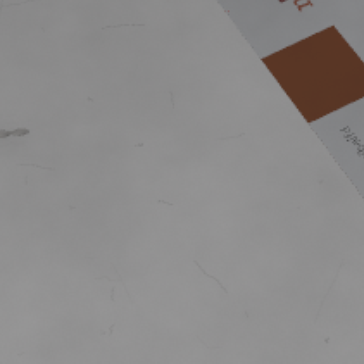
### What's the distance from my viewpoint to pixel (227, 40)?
17.9 inches

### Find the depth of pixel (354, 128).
16.8 inches

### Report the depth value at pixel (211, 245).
15.7 inches

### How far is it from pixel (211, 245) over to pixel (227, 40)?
4.3 inches

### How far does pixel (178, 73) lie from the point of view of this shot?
17.6 inches

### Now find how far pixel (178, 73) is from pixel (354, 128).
3.3 inches

